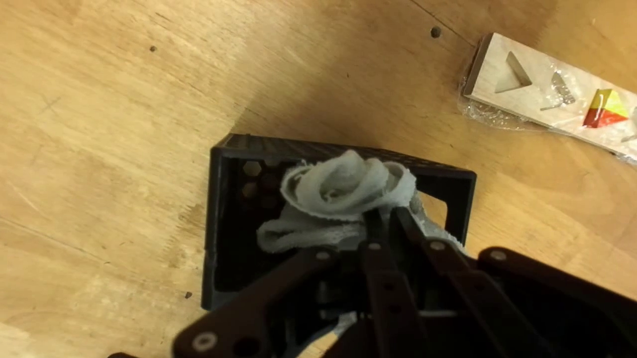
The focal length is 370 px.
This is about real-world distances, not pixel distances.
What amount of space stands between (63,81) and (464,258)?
288 mm

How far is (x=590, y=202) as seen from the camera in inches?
14.54

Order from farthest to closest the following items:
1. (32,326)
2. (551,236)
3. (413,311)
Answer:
(551,236) > (32,326) > (413,311)

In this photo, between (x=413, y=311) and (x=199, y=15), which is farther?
(x=199, y=15)

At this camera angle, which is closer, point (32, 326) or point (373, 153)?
point (373, 153)

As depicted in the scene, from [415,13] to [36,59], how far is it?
0.938 ft

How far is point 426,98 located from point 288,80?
12.0 centimetres

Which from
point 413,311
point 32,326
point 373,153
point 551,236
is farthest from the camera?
point 551,236

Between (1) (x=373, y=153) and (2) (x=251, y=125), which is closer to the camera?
(1) (x=373, y=153)

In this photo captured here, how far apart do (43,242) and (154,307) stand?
0.320ft

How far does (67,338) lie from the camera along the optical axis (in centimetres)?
29.7

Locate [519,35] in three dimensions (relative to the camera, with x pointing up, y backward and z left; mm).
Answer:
(129, -321, -175)

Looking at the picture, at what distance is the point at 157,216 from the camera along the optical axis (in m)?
0.292

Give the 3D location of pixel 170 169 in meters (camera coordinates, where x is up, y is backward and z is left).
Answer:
(0.009, -0.288, 0.118)

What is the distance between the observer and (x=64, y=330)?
29.5cm

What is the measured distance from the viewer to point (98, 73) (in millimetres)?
266

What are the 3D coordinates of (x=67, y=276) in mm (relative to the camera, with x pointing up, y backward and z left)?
(-75, -288, 199)

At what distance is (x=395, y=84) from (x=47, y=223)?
296 mm

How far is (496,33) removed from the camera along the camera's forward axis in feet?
0.976

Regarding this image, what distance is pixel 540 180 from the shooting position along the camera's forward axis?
1.160ft

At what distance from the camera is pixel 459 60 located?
31.5 centimetres

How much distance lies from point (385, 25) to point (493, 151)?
0.500 feet

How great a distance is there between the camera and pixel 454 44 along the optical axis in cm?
31.2
